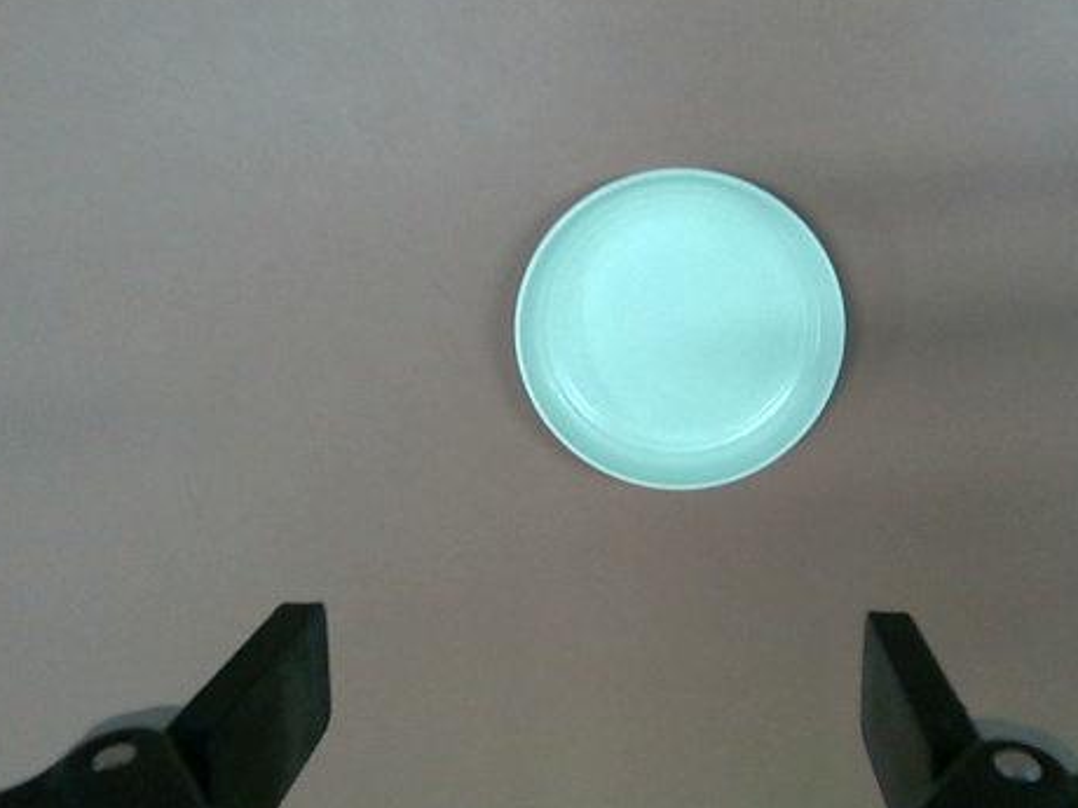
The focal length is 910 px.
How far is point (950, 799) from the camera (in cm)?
10.0
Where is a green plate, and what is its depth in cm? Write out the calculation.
Position in the image: (683, 331)
Edge pixels: (514, 330), (847, 330)
Apparent size = 847 - 514 = 333 px
True size ≈ 20.1 cm
Depth = focal length · true size / apparent size = 910 · 20.1 / 333 = 54.9 cm
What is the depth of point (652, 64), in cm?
53.8
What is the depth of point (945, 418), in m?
0.586
